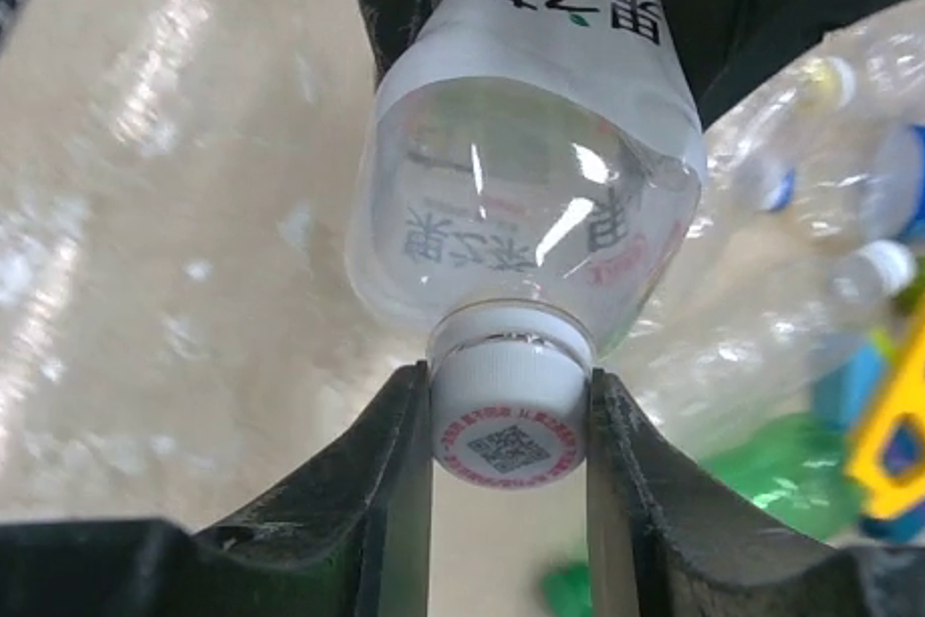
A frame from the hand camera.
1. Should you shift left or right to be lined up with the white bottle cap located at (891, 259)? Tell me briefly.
Hmm, right.
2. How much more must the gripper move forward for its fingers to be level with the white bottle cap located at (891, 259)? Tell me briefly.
0.21 metres more.
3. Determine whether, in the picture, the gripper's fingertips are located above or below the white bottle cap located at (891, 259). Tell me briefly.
In the picture, the gripper's fingertips are below the white bottle cap located at (891, 259).
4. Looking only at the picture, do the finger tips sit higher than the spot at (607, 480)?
Yes.
